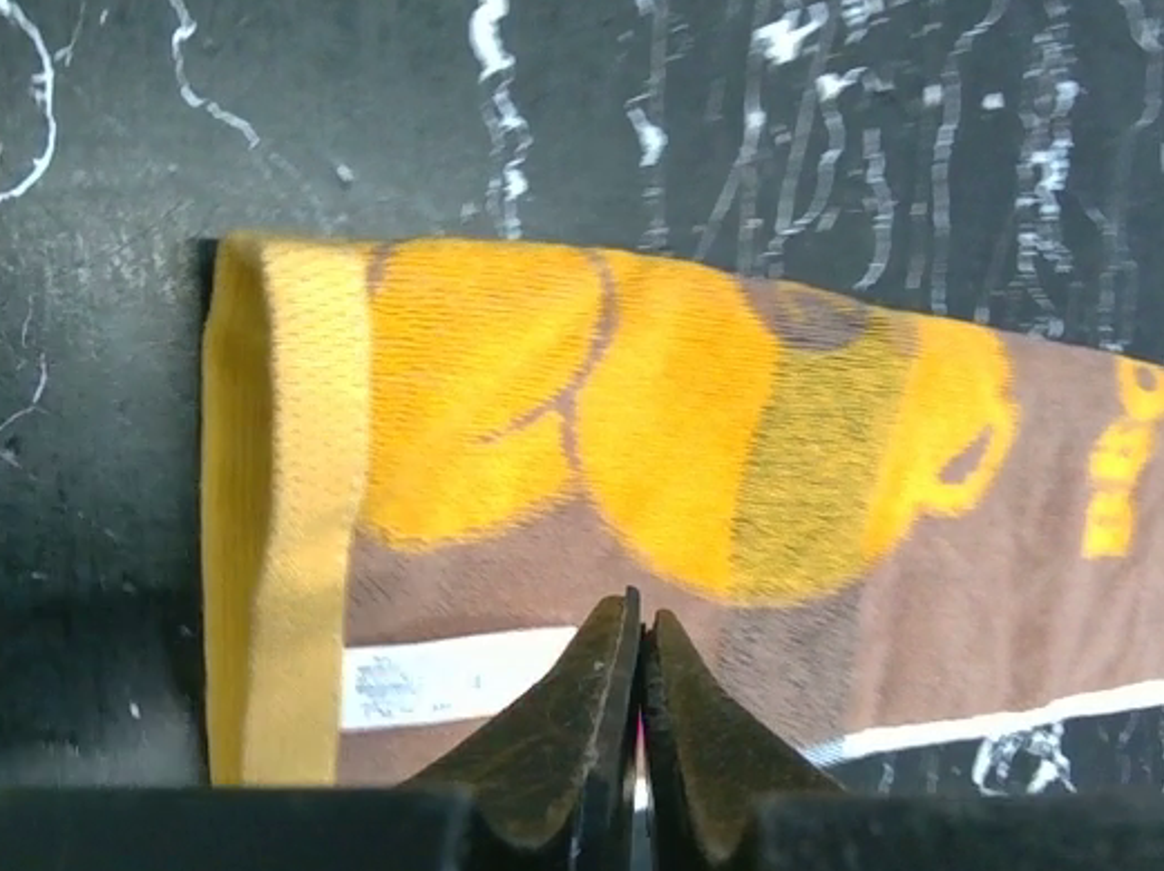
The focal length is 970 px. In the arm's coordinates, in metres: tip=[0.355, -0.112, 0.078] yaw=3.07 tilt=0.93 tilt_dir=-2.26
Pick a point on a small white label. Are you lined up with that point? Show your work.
Small white label: pixel (434, 682)
Going straight down, the gripper lands at: (479, 569)
Gap right in the image ≈ -0.012 m
Gap up in the image ≈ -0.021 m
Image right, in the arm's axes = (cos(yaw), sin(yaw)) = (cos(3.07), sin(3.07)) = (-0.997, 0.072)
Image up, in the arm's axes = (-sin(yaw), cos(yaw)) = (-0.072, -0.997)
Move = gap right · image right + gap up · image up = -0.012 · (-0.997, 0.072) + (-0.021) · (-0.072, -0.997) = (0.013, 0.020) m
New position = tip + move = (0.355, -0.112) + (0.013, 0.020) = (0.368, -0.092) m
Distance to move = √(0.013² + 0.020²) = 0.024 m
Lined up (within 0.02 m)? 0.024 ≥ 0.02, so no
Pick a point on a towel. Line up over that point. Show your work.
Towel: pixel (972, 530)
Going straight down, the gripper lands at: (479, 569)
Gap right in the image ≈ 0.161 m
Gap up in the image ≈ -0.010 m (as if seen from straight overhead; perspective puts the point's pixel above the landing spot)
Image right, in the arm's axes = (cos(yaw), sin(yaw)) = (cos(3.07), sin(3.07)) = (-0.997, 0.072)
Image up, in the arm's axes = (-sin(yaw), cos(yaw)) = (-0.072, -0.997)
Move = gap right · image right + gap up · image up = 0.161 · (-0.997, 0.072) + (-0.010) · (-0.072, -0.997) = (-0.160, 0.022) m
New position = tip + move = (0.355, -0.112) + (-0.160, 0.022) = (0.195, -0.090) m
Distance to move = √((-0.160)² + 0.022²) = 0.162 m
Lined up before moving (within 0.02 m)? 0.162 ≥ 0.02, so no
